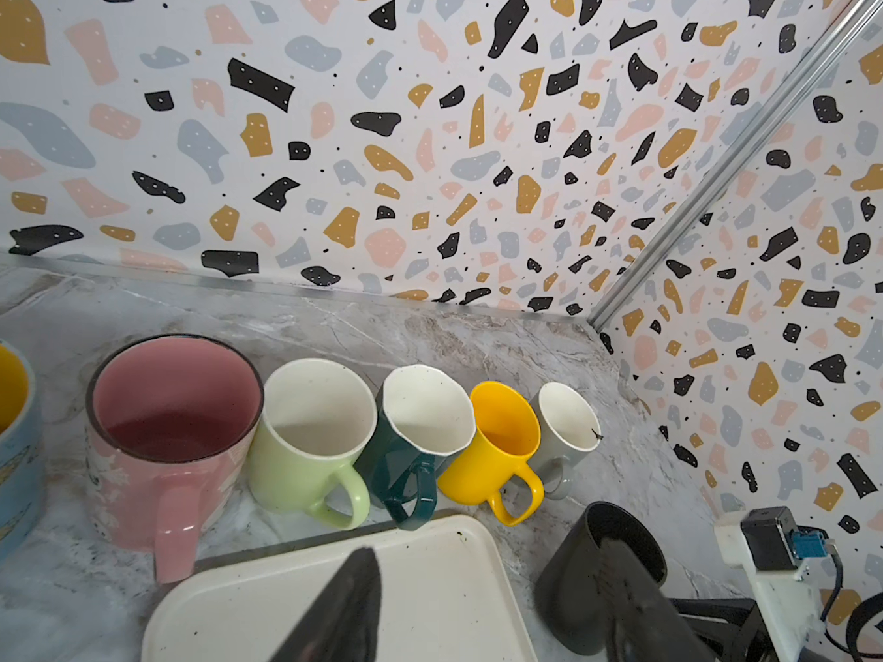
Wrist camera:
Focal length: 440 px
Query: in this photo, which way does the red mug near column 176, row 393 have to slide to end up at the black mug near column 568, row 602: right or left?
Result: Right
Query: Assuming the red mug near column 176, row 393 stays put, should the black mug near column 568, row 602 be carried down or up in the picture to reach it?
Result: Up
